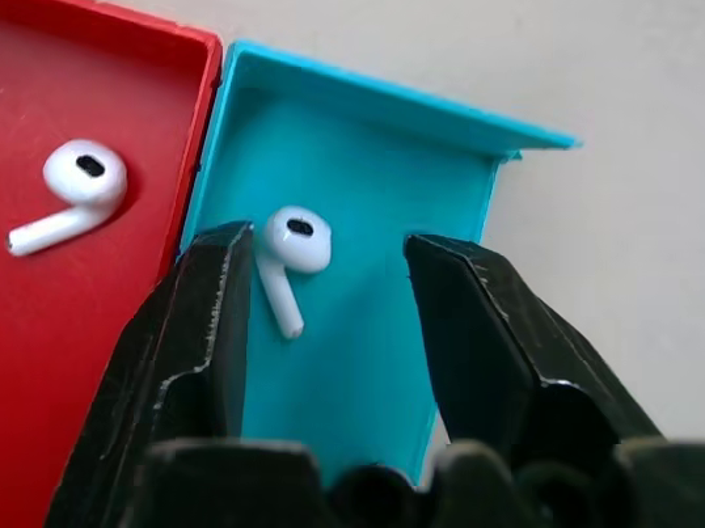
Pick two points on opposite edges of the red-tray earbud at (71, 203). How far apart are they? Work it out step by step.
True size ~ 2.6 cm
Edge pixels: (50, 247), (101, 146)
Apparent size = sqrt((101 - 50)**2 + (247 - 146)**2) = 113 px
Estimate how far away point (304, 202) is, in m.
0.117
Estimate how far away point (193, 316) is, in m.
0.066
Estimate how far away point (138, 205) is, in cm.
11.6
